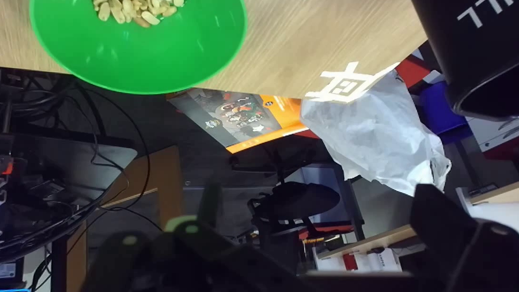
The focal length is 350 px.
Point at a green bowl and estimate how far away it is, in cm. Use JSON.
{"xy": [136, 47], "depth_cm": 32.4}
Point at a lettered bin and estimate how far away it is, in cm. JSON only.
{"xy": [492, 9], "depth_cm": 23.9}
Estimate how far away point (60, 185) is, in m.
0.536
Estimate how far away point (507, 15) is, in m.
0.232
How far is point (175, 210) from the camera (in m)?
2.207
